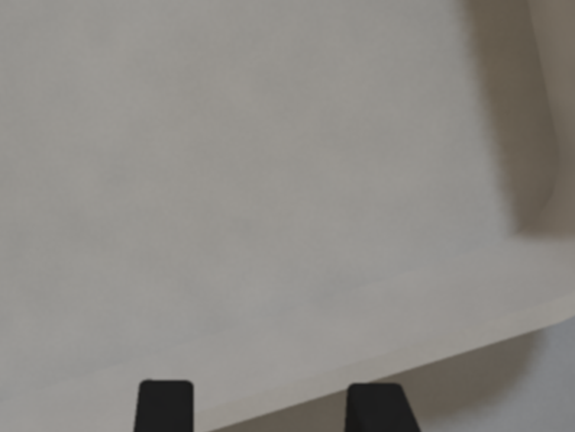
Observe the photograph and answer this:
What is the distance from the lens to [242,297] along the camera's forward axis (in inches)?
8.77

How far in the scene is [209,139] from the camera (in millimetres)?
211

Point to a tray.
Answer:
(125,157)

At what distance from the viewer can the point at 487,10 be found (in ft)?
0.69

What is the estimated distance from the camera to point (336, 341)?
20.4cm

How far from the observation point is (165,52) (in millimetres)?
204

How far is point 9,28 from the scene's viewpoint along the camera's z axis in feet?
0.65
